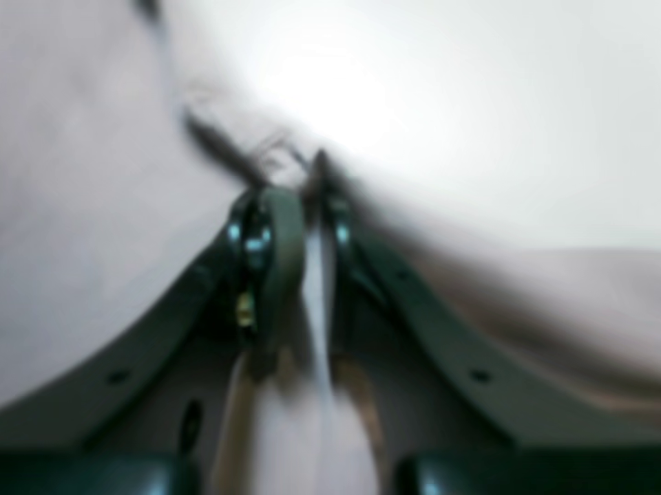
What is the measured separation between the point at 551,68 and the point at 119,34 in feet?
0.500

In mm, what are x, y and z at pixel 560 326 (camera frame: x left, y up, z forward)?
(-68, -24, 117)

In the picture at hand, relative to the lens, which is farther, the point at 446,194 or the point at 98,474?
the point at 446,194

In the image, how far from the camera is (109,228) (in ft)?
0.406

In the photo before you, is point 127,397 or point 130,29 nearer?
point 127,397

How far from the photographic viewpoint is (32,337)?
117 mm

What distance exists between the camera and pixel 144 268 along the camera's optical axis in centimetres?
12.2

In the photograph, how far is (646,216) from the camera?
0.124 metres

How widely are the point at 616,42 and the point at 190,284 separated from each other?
156mm

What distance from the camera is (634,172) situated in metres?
0.126

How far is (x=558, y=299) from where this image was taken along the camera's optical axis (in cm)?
11.9

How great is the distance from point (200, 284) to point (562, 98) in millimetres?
129

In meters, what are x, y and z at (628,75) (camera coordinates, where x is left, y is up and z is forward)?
(-0.097, 0.057, 0.130)

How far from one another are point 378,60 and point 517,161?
57 millimetres

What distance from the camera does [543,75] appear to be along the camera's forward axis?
0.431 ft

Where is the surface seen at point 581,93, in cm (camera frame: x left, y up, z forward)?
(-8.2, 5.1, 13.0)

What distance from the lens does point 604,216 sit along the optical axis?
124 millimetres

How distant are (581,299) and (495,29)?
3.71 inches

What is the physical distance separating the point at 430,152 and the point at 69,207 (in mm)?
124

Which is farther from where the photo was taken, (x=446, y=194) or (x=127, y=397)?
(x=446, y=194)

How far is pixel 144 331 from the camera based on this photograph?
0.066 meters
